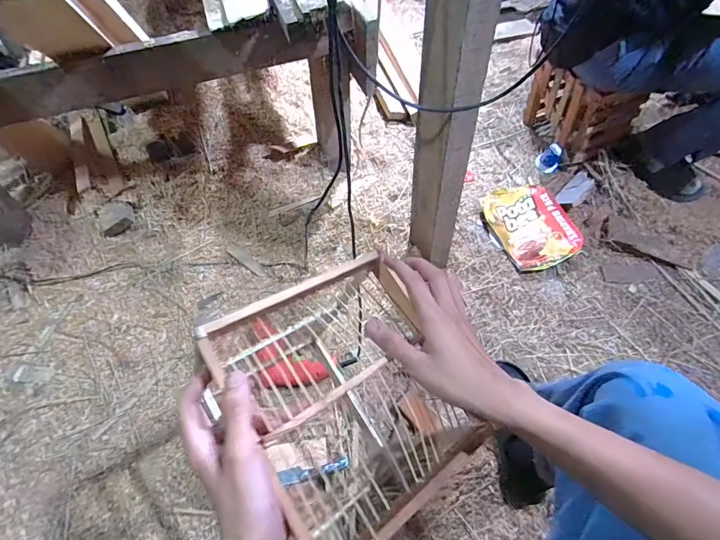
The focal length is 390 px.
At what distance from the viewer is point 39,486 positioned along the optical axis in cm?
78.2

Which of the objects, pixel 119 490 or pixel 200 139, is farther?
pixel 200 139

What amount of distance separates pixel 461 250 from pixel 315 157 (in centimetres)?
53.9

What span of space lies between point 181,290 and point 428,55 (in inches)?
31.87

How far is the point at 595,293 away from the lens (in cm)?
102.3

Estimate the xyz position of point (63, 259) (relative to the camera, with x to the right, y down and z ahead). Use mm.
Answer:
(-800, -27, 1048)

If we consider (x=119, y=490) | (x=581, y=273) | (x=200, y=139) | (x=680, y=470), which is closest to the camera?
(x=680, y=470)

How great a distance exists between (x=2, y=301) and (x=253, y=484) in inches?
43.36

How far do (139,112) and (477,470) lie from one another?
1322mm

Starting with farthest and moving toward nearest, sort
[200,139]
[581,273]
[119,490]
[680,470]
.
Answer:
[200,139] → [581,273] → [119,490] → [680,470]

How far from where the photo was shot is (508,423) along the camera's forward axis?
0.330m

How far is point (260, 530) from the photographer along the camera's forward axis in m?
0.268

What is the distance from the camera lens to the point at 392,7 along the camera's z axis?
6.687ft

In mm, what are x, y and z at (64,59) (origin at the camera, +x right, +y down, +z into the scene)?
(-598, -425, 785)

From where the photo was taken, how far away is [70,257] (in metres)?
1.053

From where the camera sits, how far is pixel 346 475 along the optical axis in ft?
2.458

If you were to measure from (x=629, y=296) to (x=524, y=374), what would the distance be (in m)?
0.389

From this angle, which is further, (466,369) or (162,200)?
(162,200)

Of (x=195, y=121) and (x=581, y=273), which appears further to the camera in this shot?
(x=195, y=121)

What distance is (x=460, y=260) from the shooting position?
106.1 centimetres

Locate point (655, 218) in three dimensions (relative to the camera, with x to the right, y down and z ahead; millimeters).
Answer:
(847, -148, 1113)

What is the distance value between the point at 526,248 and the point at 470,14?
0.693 metres

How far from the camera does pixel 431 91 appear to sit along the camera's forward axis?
68.5 cm
